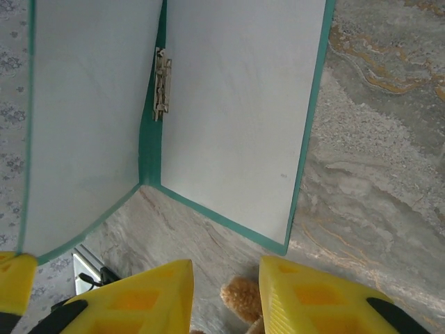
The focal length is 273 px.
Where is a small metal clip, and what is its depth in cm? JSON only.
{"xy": [162, 83], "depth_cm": 37.3}
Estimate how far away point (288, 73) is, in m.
0.24
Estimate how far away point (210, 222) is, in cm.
34.5
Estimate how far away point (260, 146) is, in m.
0.28
